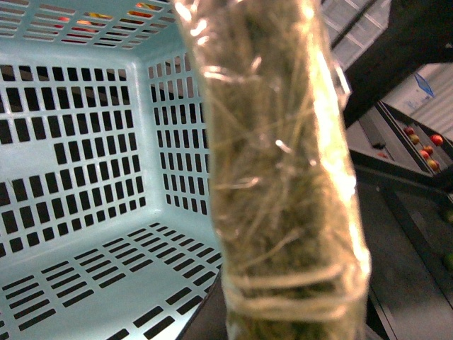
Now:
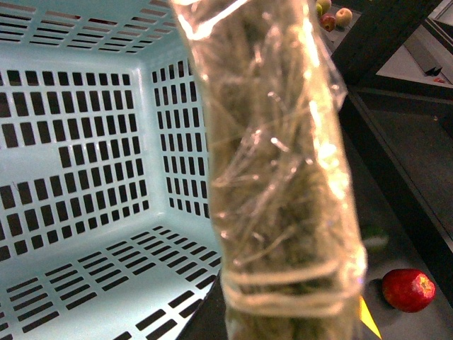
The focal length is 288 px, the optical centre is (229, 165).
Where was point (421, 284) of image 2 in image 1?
out of view
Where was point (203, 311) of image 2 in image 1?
on the gripper
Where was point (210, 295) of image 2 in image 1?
on the gripper
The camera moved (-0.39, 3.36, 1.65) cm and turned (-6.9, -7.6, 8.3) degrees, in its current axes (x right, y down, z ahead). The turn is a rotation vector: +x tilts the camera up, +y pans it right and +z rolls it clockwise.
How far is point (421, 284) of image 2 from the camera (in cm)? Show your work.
Match in image 1: out of view, so can't triangulate
Depth ≈ 55.1 cm
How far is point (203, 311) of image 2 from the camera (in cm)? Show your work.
Match in image 1: it moves with the camera, so can't triangulate
Depth ≈ 7.7 cm
